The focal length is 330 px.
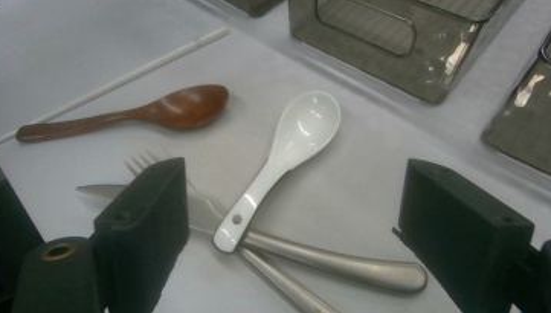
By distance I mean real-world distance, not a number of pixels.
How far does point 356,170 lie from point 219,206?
0.100m

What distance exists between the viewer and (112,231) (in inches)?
2.46

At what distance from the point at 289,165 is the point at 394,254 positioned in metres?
0.085

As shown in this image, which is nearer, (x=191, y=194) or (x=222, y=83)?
(x=191, y=194)

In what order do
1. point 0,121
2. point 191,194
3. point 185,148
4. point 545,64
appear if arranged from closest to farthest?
point 545,64, point 191,194, point 185,148, point 0,121

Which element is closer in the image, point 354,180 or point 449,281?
point 449,281

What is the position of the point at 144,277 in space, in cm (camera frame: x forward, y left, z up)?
(6.7, 2.7, -2.5)

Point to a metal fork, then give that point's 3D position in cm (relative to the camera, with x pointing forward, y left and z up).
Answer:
(277, 277), at (19.6, -0.1, -7.1)

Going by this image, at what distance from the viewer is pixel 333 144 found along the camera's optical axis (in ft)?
0.817

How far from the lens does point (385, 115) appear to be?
0.852ft

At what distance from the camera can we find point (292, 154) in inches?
9.05

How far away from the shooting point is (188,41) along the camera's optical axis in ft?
1.065

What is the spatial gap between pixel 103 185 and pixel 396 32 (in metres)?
0.230

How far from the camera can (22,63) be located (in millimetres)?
326

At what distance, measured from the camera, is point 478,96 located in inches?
10.35

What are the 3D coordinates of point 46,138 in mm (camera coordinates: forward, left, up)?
(270, 192, 15)

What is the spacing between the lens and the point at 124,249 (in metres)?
0.063

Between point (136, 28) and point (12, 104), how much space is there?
0.453 ft
